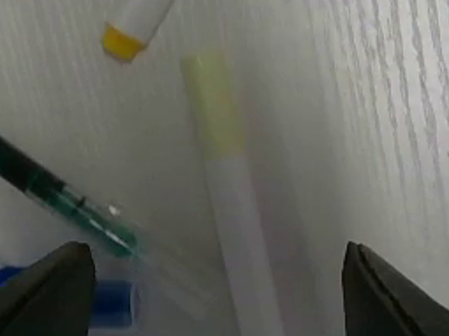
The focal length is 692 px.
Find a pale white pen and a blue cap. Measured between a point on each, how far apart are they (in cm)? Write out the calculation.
Pale white pen: pixel (241, 236), depth ≈ 20.6 cm
Blue cap: pixel (115, 305), depth ≈ 19.5 cm
Difference across the image ≈ 4.0 cm
Depth difference = 20.6 - 19.5 = 1.1 cm
Total distance = sqrt(difference across the image^2 + depth difference^2) = sqrt(4.0^2 + 1.1^2) = 4.1 cm
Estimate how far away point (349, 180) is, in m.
0.201
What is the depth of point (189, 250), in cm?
20.8
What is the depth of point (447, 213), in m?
0.200
